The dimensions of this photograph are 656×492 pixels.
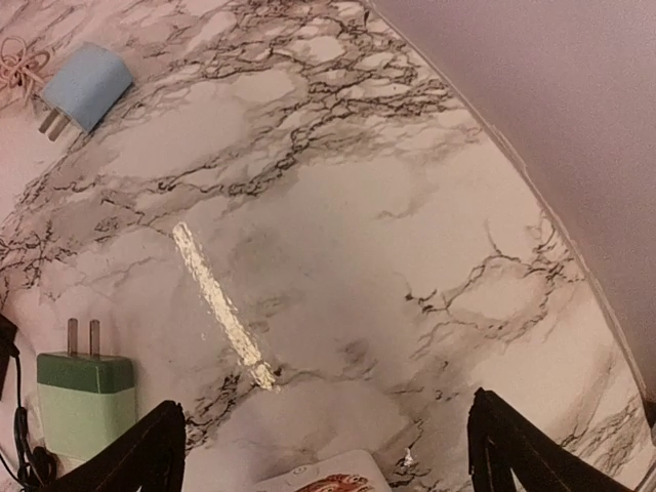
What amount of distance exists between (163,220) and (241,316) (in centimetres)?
5.8

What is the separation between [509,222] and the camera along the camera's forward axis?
0.536 feet

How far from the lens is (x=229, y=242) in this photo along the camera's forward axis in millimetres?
154

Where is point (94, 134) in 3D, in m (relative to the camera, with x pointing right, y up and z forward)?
(-0.127, 0.061, 0.166)

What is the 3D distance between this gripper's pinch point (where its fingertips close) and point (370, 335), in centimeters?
5.8

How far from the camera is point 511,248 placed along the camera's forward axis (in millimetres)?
160

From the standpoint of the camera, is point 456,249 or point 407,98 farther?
point 407,98

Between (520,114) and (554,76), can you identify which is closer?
(554,76)

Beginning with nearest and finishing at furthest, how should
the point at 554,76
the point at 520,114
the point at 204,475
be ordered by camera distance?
1. the point at 204,475
2. the point at 554,76
3. the point at 520,114

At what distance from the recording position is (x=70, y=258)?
148mm

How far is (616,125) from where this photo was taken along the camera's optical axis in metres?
0.127

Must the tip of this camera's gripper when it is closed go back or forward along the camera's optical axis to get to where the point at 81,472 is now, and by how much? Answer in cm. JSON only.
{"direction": "back", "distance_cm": 4.0}

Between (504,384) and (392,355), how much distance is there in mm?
60

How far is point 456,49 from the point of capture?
18.7 cm

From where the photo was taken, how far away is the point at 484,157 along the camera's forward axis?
17.2 centimetres

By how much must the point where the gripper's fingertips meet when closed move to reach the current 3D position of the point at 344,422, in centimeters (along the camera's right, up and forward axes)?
(1.0, -2.4, 4.3)

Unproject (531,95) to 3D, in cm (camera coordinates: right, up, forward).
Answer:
(11.9, 8.3, 16.3)

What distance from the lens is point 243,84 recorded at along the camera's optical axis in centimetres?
17.6

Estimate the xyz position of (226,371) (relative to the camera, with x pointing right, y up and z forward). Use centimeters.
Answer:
(-4.0, -5.4, 14.0)

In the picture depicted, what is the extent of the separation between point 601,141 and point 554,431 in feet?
0.496

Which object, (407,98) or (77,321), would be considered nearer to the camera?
(77,321)

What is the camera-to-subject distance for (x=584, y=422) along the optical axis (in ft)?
0.452

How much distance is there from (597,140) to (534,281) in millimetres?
82

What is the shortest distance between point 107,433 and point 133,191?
113mm

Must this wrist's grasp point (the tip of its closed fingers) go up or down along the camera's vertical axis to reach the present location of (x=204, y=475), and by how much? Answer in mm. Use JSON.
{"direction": "down", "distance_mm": 50}

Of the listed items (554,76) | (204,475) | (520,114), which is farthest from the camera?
(520,114)

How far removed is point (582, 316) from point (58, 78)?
0.317 metres
